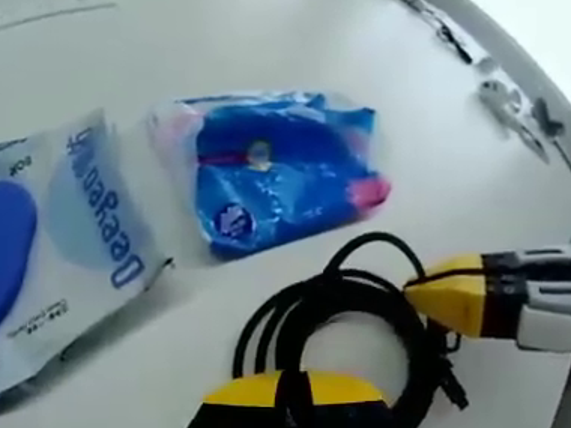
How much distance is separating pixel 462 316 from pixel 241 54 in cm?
25.5

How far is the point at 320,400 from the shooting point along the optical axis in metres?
0.081

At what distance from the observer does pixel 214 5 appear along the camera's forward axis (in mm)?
293

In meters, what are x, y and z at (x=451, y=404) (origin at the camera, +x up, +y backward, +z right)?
(-0.120, -0.157, 0.108)

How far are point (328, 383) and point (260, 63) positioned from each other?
24.9cm

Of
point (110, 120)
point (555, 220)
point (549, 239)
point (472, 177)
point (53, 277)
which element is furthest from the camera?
point (555, 220)

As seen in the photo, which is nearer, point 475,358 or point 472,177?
point 475,358

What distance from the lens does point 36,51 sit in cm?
17.1

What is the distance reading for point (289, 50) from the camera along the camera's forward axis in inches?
11.39

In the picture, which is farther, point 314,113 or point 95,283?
point 314,113

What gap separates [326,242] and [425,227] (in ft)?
0.317

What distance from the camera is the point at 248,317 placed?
0.465 ft

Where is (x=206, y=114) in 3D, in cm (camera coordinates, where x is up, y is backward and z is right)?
(4.3, -13.1, -3.4)

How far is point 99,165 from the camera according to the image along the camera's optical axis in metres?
0.126

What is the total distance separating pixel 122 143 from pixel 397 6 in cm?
86.0

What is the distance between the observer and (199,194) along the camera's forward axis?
0.150 meters

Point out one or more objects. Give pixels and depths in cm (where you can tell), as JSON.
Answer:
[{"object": "coiled black cable", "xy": [350, 316]}, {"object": "white table", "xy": [146, 32], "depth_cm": 22.6}, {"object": "blue tissue pack", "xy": [274, 174], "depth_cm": 17.9}]

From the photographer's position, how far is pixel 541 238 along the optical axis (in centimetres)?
34.8
